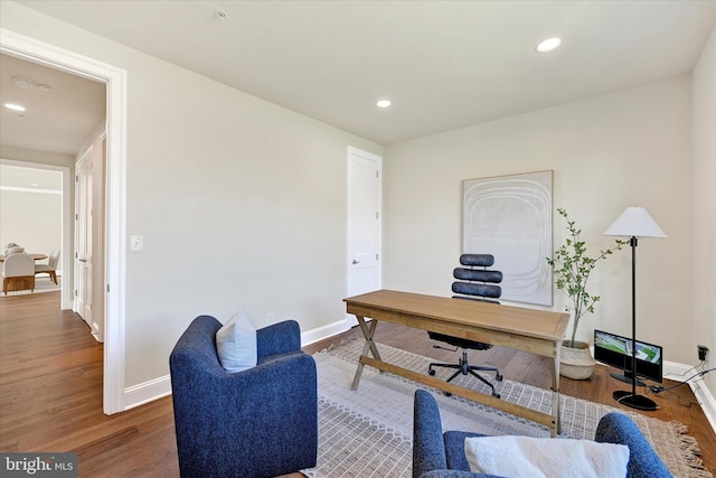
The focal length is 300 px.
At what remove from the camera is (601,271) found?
10.1ft

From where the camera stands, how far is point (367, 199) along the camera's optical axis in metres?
4.61

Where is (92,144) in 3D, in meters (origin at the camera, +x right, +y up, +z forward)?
(-3.54, 1.25, 4.02)

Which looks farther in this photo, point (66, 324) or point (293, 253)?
point (66, 324)

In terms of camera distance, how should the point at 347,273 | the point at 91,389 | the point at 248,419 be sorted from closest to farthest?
1. the point at 248,419
2. the point at 91,389
3. the point at 347,273

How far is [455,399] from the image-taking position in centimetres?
240

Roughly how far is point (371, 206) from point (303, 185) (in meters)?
1.38

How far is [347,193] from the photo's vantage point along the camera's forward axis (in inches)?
167

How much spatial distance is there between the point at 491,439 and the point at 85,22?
3173mm

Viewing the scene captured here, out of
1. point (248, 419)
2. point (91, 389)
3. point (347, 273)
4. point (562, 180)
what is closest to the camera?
point (248, 419)

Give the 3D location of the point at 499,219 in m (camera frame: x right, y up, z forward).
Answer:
(1.74, 0.23, 3.71)

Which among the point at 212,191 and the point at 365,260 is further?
the point at 365,260

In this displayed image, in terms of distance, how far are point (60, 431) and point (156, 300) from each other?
0.95 metres

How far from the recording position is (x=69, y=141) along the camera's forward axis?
4430mm

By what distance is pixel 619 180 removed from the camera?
3002mm

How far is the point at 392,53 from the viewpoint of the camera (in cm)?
236

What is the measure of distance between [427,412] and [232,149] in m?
2.82

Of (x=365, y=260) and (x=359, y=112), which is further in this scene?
(x=365, y=260)

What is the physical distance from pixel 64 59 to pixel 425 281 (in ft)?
13.8

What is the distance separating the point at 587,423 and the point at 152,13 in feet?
13.1

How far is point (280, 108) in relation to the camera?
11.0 ft

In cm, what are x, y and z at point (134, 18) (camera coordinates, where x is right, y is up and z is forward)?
(-146, 145, 198)

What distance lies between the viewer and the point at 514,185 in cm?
360
